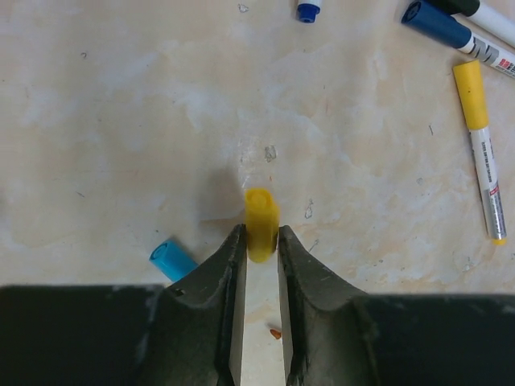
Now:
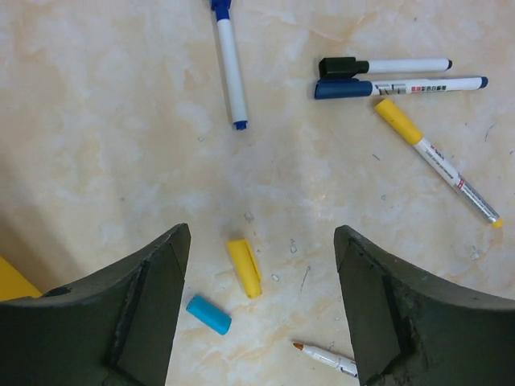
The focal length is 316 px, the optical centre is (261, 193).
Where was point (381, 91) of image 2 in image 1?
[475, 48]
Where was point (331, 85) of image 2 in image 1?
[432, 12]
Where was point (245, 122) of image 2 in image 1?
[316, 12]
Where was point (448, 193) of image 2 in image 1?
[473, 196]
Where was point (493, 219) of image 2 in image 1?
[499, 236]
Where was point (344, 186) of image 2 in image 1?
[388, 153]
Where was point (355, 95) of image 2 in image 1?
[445, 40]
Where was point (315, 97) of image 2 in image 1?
[404, 21]
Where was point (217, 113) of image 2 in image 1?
out of view
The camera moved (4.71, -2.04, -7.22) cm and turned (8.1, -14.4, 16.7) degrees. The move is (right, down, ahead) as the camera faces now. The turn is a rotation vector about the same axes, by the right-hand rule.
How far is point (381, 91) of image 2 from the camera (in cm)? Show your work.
Same point in image 1: (475, 48)
Lens distortion: small
With the camera's turn undone = (475, 48) rotated by (-8.1, 14.4, -16.7) degrees = (535, 1)
Disparity in x = 535 - 381 = 154 px
Pixels from centre = 535 - 261 = 274 px
Depth = (focal length * move right - pixels from centre * move ahead) / disparity = (316 * 4.71 - 274 * (-7.22)) / 154 = (1488.36 - (-1978.28)) / 154 = 3466.64 / 154 = 22.5 cm
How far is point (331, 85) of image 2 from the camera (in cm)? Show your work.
Same point in image 1: (432, 12)
Lens distortion: small
With the camera's turn undone = (432, 12) rotated by (-8.1, 14.4, -16.7) degrees = (468, -11)
Disparity in x = 468 - 331 = 137 px
Pixels from centre = 468 - 261 = 207 px
Depth = (focal length * move right - pixels from centre * move ahead) / disparity = (316 * 4.71 - 207 * (-7.22)) / 137 = (1488.36 - (-1494.54)) / 137 = 2982.9 / 137 = 21.8 cm
